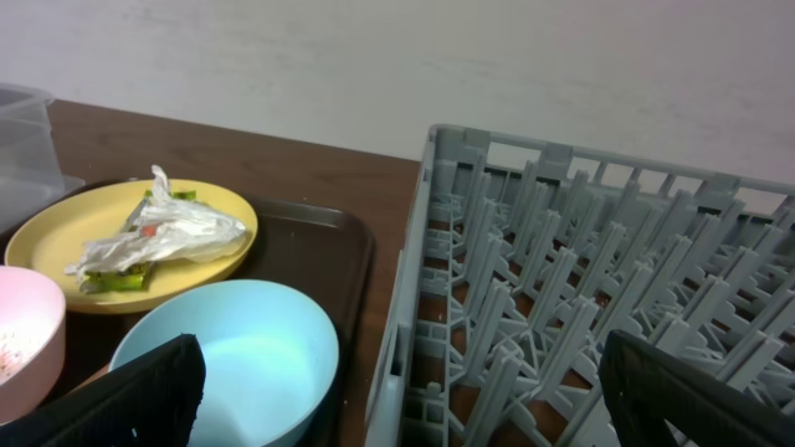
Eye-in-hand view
Input: Would nudging the camera rightward bring the blue bowl at (261, 327) closer to the middle of the view?
Options: yes | no
Output: no
Input: If the image were cropped to keep only x < width / 2, would the part of the blue bowl at (261, 327) be cut out?
Options: yes | no
Output: no
